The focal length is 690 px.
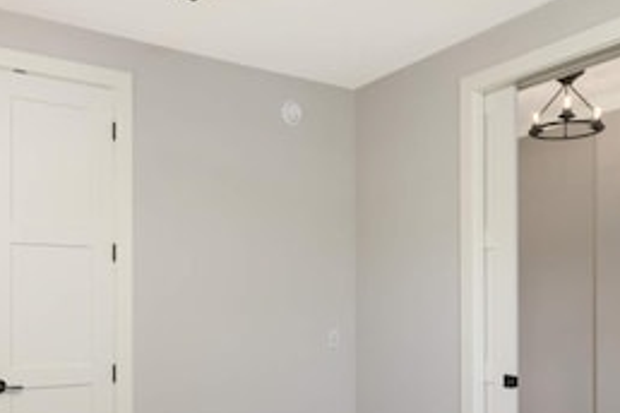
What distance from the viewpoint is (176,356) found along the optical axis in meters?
3.70

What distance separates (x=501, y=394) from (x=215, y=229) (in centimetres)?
180

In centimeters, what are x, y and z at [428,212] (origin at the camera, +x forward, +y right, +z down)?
(396, 67, 5)

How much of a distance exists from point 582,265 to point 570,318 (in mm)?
404

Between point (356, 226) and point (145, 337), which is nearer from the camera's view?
point (145, 337)

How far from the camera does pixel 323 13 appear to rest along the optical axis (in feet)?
11.5

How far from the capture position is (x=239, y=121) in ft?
13.6

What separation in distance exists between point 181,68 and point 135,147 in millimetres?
534

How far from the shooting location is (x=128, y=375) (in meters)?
3.52

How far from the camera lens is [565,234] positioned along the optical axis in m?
5.27

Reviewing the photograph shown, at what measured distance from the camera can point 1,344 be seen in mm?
3209

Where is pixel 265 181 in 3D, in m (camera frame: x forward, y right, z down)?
(4.18, -0.26, -0.13)

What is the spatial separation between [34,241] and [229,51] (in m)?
1.48

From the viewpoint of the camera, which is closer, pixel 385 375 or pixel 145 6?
pixel 145 6

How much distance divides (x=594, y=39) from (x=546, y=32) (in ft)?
0.94

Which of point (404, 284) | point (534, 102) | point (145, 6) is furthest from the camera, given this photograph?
point (534, 102)

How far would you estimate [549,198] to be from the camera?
213 inches

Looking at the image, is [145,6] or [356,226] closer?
[145,6]

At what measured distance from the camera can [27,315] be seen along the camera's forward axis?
10.8 feet

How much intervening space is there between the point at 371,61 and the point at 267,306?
153 cm

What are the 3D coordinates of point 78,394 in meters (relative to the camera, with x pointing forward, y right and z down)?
(3.37, -1.17, 0.95)

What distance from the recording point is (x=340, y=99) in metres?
4.59

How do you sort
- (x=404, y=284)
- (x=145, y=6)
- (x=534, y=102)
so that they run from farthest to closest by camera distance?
(x=534, y=102)
(x=404, y=284)
(x=145, y=6)
